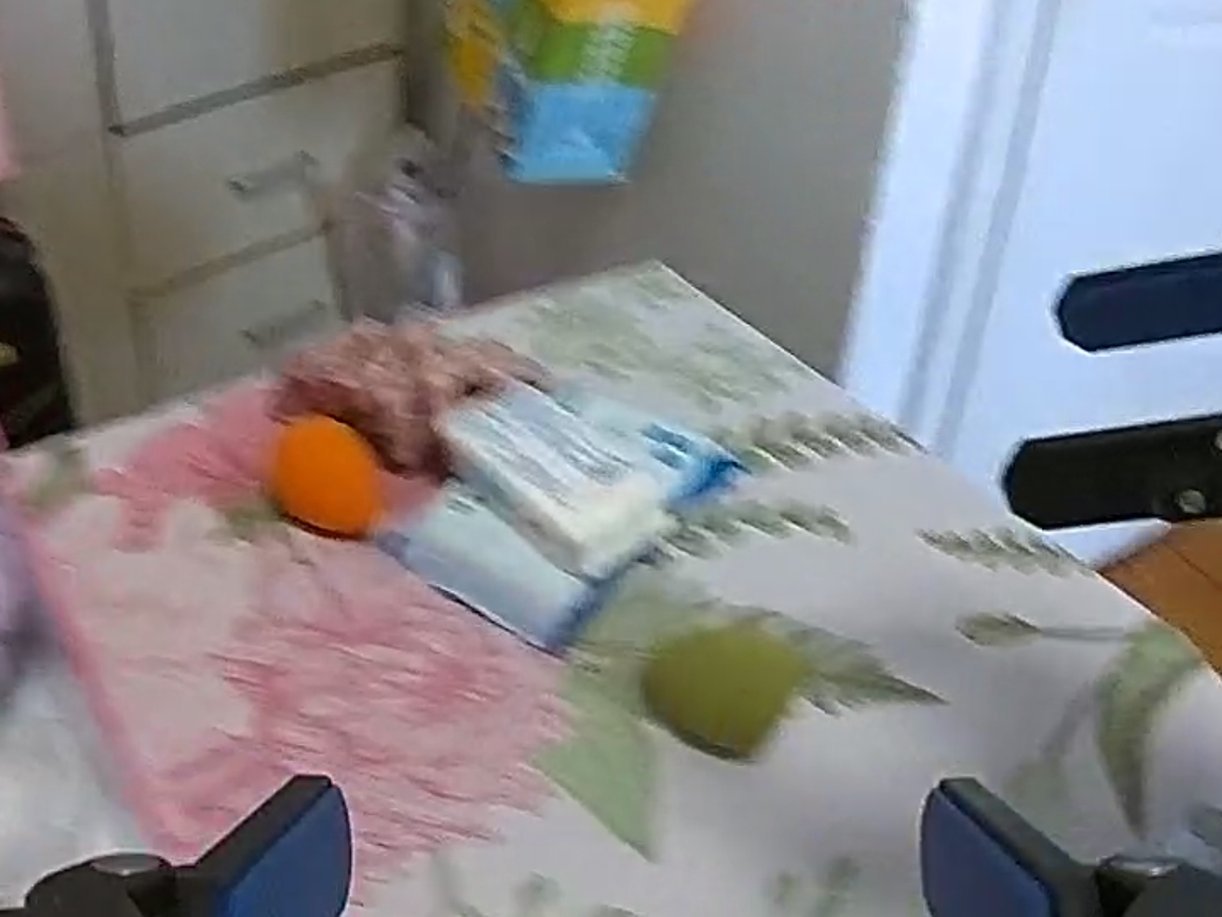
The vertical direction in the picture that takes the green sponge @ <715, 686> to the orange sponge @ <319, 472> is up.
The side of the image the green sponge @ <715, 686> must move toward to reach the orange sponge @ <319, 472> is the left.
